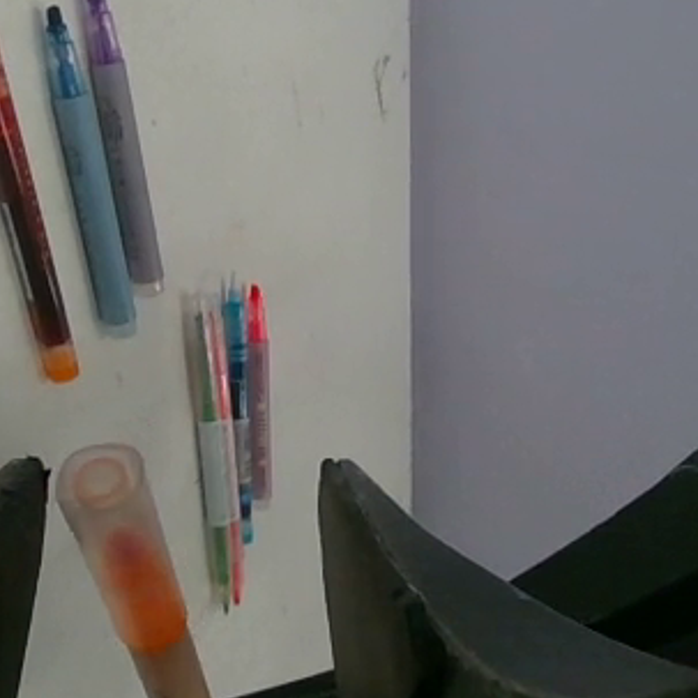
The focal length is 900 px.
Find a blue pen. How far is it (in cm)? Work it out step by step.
Position in the image: (79, 137)
Edges: (53, 7), (120, 332)
Size in pixels = sqrt((120 - 53)**2 + (332 - 7)**2) = 332 px
True size ~ 10.2 cm
Distance = focal length * true size / size in pixels = 900 * 10.2 / 332 = 27.7 cm
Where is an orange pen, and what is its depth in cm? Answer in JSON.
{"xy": [107, 501], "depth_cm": 13.2}
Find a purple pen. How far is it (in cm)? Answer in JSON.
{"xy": [107, 56], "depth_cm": 27.9}
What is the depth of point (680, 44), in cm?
65.8
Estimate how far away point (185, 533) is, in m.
0.363
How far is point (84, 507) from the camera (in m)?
0.132
